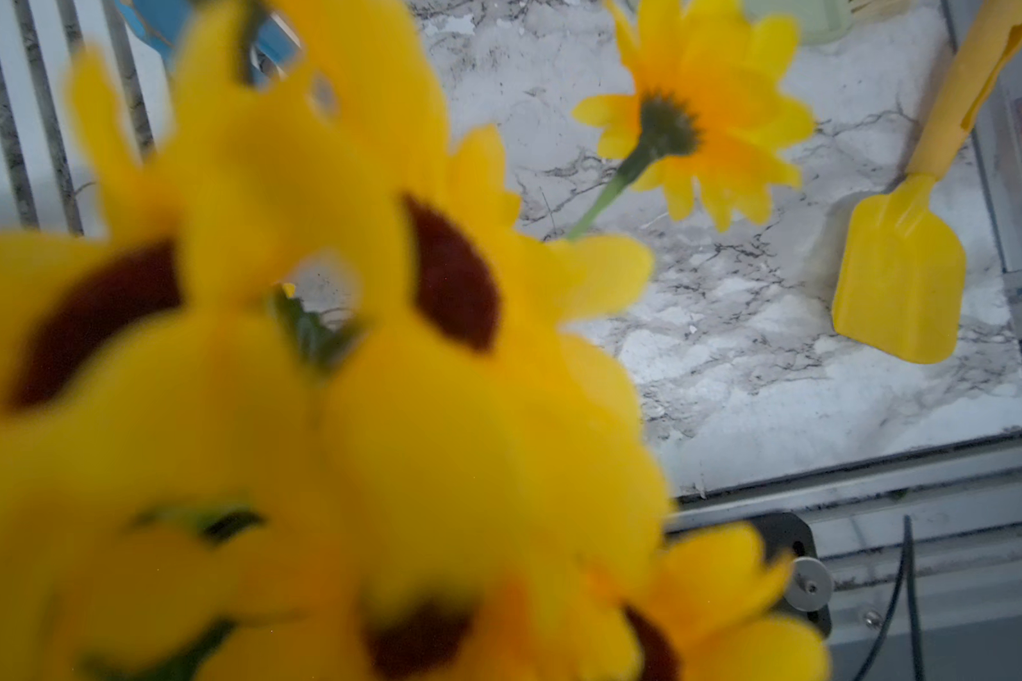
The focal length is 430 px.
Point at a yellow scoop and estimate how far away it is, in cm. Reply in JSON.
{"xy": [896, 276], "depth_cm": 24.6}
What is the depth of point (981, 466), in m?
0.253
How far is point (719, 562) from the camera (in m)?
0.254
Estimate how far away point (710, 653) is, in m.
0.167
